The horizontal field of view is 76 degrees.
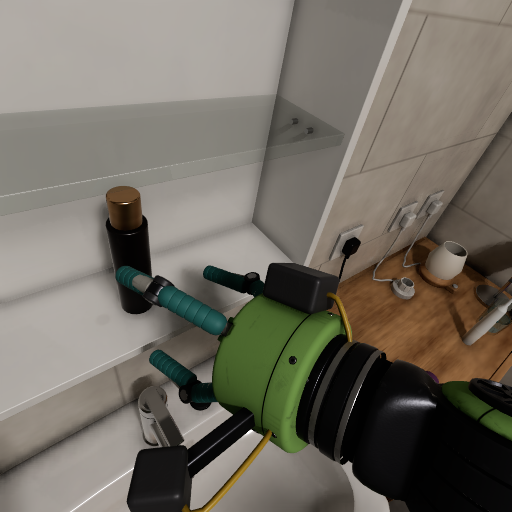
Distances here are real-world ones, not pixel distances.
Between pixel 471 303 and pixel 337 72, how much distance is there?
3.197ft

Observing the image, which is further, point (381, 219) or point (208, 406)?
point (381, 219)

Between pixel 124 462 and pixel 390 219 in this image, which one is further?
pixel 390 219

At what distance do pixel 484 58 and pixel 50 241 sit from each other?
2.665 ft

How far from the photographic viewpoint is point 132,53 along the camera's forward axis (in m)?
0.255

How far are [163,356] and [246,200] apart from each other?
0.248 metres

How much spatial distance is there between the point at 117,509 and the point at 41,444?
0.195m

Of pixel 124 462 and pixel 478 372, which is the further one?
pixel 478 372

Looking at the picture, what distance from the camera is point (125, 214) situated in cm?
25.6

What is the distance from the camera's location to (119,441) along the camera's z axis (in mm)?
593

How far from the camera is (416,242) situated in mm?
1193

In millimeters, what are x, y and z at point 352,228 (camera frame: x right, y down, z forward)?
(228, -65, 765)

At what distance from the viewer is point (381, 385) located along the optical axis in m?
0.151

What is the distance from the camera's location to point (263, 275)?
1.347 ft

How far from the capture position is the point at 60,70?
234 mm

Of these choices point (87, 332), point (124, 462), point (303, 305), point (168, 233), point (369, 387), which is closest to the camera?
point (369, 387)

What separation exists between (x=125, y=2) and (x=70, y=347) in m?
0.287

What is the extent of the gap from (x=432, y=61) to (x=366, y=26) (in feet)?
1.200

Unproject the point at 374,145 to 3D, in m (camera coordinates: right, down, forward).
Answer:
(0.217, -0.202, 0.593)

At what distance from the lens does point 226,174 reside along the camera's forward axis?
0.396 m

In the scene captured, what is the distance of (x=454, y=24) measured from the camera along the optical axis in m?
0.508

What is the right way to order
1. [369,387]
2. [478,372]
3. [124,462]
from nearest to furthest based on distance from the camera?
[369,387]
[124,462]
[478,372]

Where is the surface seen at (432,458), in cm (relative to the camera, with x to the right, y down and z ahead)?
(7.5, 8.6, 13.8)
